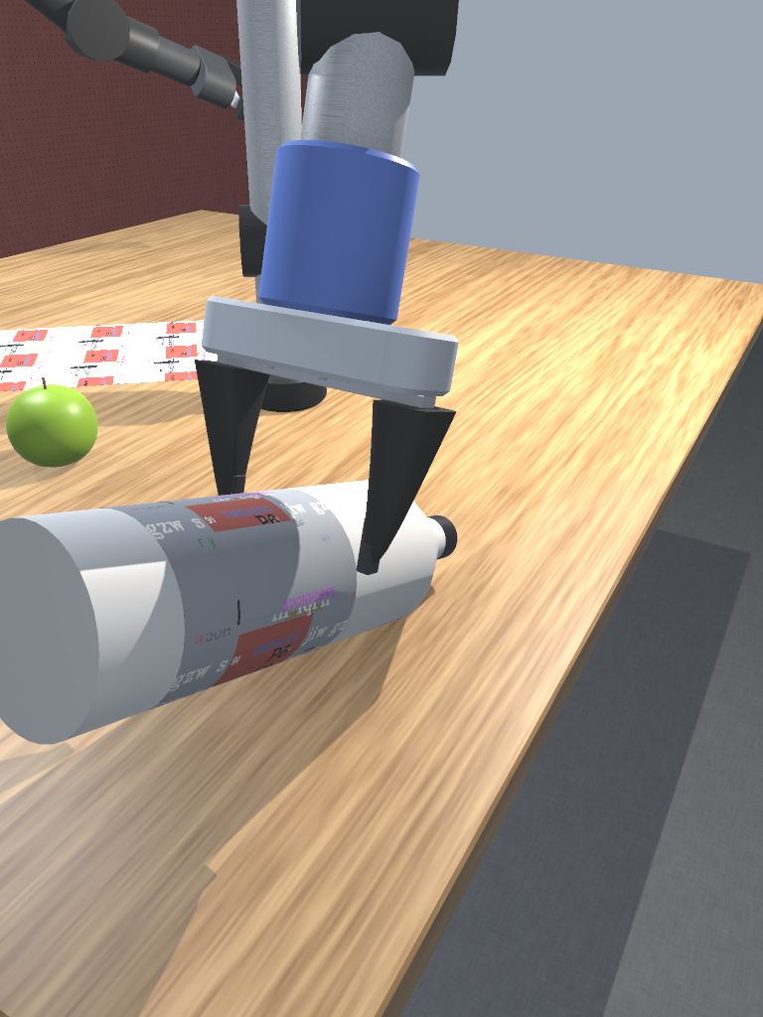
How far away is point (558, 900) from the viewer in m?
1.294

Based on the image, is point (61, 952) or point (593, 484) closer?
point (61, 952)

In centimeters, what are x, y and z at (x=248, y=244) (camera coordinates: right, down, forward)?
(-11.9, -23.6, 75.0)

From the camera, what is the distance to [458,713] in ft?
1.529

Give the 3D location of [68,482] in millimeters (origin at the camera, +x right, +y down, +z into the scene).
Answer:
(-260, -22, 695)

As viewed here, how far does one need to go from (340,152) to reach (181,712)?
301 millimetres

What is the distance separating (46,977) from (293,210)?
34.0 centimetres

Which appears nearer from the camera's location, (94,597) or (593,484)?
(94,597)

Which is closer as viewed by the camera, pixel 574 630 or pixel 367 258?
pixel 367 258

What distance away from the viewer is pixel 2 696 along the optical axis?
0.334 metres

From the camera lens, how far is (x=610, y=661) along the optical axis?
1.785 meters

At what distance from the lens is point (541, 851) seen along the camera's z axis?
1.370 m

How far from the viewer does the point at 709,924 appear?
1.262m

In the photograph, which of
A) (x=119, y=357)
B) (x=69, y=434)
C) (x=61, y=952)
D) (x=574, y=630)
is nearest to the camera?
(x=61, y=952)

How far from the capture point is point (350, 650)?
512 mm

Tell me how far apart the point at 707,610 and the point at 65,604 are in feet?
6.144

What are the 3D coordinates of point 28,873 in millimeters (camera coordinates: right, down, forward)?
(-158, 163, 375)

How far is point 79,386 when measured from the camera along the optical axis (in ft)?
2.880

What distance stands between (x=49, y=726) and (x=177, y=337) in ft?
2.530

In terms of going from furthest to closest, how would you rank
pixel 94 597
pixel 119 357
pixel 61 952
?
pixel 119 357 → pixel 61 952 → pixel 94 597

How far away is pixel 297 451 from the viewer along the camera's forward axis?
0.751m

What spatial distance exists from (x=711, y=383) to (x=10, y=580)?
78.9 cm

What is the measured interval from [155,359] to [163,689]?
2.253 feet
